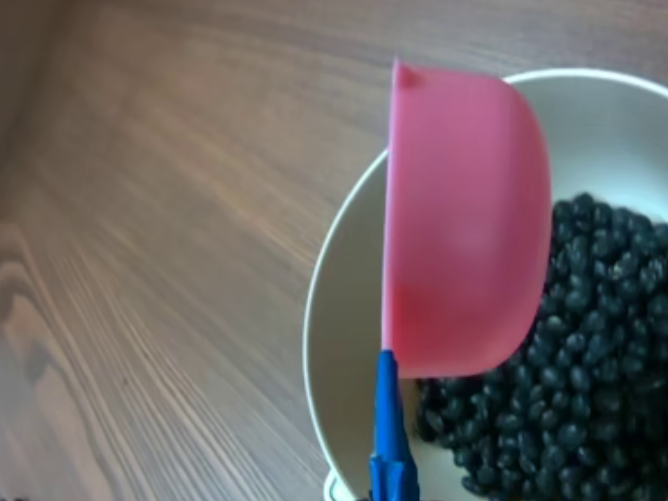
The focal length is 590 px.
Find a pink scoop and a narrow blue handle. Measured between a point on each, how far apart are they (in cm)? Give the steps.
Pink scoop: at (470, 197), depth ≈ 12.7 cm
Narrow blue handle: at (386, 473), depth ≈ 8.0 cm
Offset across the image ≈ 5.0 cm
Depth offset = 12.7 - 8.0 = 4.7 cm
Straight-line distance = sqrt(offset across the image^2 + depth offset^2) = sqrt(5.0^2 + 4.7^2) = 6.9 cm
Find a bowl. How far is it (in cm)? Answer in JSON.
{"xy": [643, 148], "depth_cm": 19.4}
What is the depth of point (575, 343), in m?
0.213
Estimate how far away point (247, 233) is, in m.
0.428
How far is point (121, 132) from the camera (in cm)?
56.7
